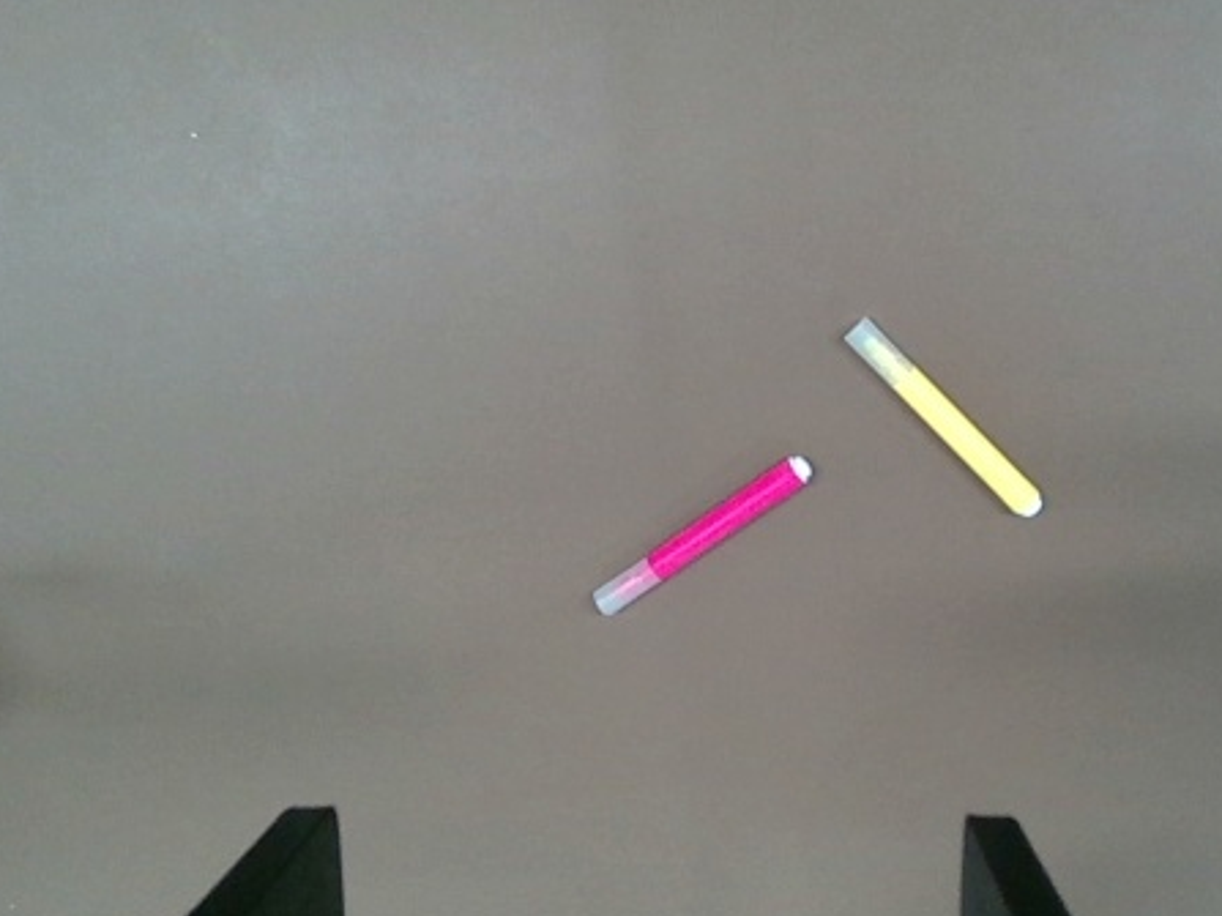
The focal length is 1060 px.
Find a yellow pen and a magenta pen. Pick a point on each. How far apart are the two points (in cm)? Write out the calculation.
Yellow pen: at (944, 419), depth ≈ 53.3 cm
Magenta pen: at (703, 537), depth ≈ 55.6 cm
Offset in the image plane ≈ 13.6 cm
Depth offset = 55.6 - 53.3 = 2.3 cm
Total distance = sqrt(offset in the image plane^2 + depth offset^2) = sqrt(13.6^2 + 2.3^2) = 13.8 cm
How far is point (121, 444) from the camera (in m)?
0.568
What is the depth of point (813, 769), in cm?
58.5
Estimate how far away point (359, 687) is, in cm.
58.9
